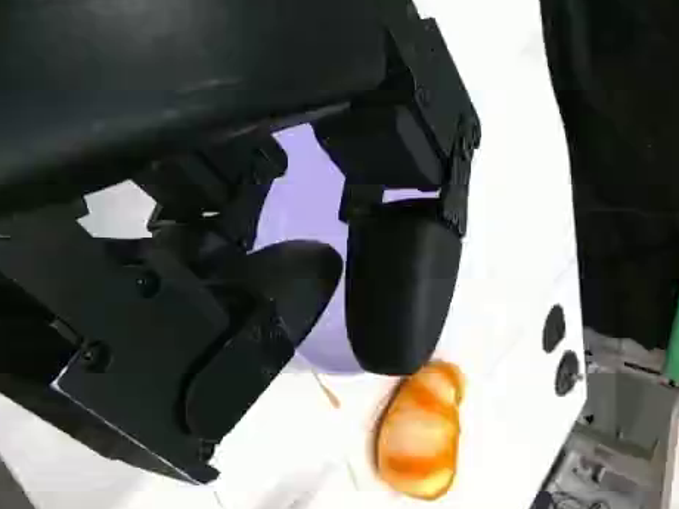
real distance the orange pumpkin at x=421, y=431 to the plate at x=303, y=194 - 191 mm
extra camera distance the point at x=532, y=272 compared to the plate at x=303, y=194 - 253 mm
the orange pumpkin at x=421, y=431 camera range - 408 mm
range to the point at x=428, y=497 - 421 mm
depth diff the point at x=576, y=189 - the point at x=104, y=204 - 726 mm
